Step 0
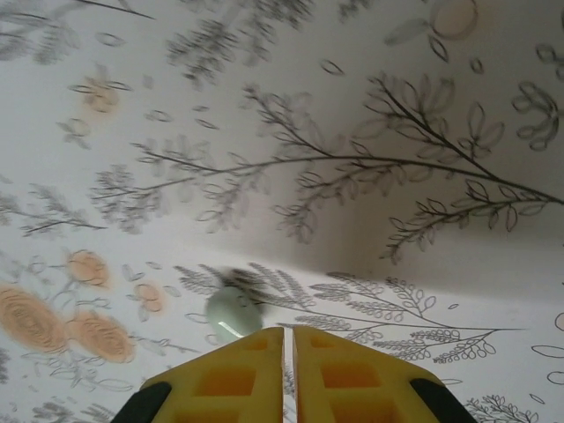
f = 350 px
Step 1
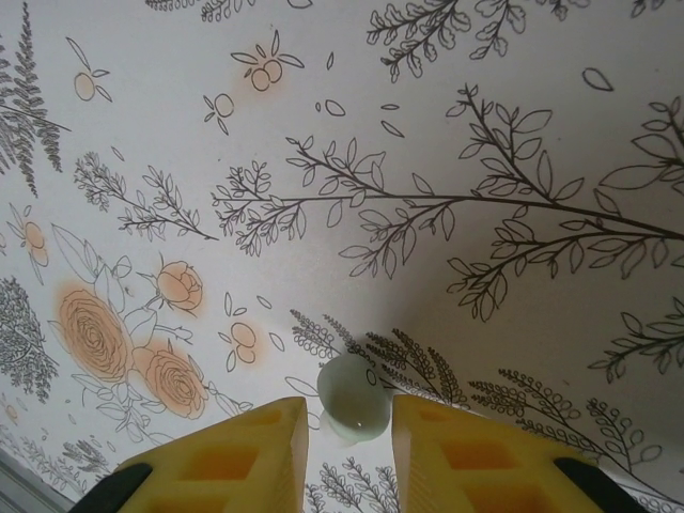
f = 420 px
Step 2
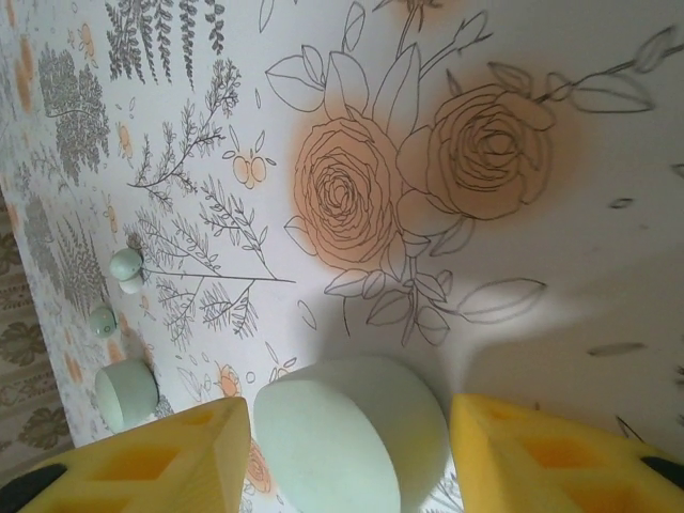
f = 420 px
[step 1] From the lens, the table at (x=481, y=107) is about 80 mm away.
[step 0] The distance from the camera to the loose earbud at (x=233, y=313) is 115 mm.
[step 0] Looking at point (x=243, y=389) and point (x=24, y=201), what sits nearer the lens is point (x=243, y=389).
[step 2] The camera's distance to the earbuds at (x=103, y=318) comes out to 296 mm.
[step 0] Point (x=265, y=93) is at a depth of 90 mm.
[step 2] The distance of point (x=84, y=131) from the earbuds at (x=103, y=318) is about 129 mm.
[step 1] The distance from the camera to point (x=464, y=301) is 92 mm.
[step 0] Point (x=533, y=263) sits 92 mm from the camera.
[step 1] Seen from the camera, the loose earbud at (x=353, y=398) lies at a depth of 102 mm.
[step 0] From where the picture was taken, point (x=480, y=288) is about 99 mm away.
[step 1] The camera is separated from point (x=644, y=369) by 81 mm.
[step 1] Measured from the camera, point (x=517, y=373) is 92 mm away.
